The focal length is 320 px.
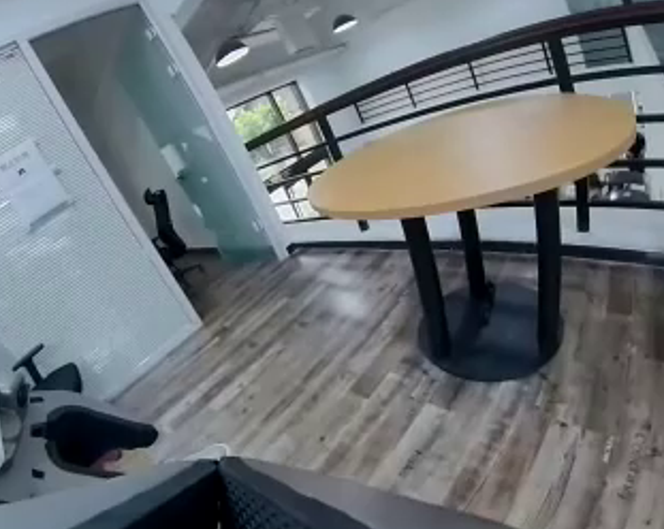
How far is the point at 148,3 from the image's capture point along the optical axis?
1.855 meters

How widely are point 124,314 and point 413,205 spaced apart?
1.928 metres

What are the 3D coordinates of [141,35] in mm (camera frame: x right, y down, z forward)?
(-1330, -1876, 1982)

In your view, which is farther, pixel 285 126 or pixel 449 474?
pixel 285 126

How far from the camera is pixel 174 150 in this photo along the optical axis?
2675 millimetres

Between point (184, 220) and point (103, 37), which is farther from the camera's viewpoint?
point (184, 220)

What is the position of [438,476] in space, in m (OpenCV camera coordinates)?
(0.350, 0.605, 0.871)

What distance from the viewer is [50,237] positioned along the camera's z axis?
1452 millimetres

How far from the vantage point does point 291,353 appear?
5.294 feet

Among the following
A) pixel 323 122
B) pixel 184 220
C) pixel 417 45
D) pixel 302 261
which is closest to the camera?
pixel 323 122

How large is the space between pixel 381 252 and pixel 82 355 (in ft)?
6.815

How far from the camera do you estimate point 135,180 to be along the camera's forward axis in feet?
9.790

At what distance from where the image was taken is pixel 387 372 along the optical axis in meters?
1.304

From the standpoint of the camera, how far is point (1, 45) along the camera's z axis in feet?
3.736

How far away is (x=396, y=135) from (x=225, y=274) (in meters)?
2.121

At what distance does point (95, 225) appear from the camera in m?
1.666

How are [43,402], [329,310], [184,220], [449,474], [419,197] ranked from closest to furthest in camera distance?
[43,402]
[419,197]
[449,474]
[329,310]
[184,220]

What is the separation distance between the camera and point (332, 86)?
7946 mm

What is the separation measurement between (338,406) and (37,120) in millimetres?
2341

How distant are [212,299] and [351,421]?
5.933 feet

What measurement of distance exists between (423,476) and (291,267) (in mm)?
1851

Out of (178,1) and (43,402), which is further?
(178,1)

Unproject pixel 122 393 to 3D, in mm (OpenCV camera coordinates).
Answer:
(-1361, 875, 1737)
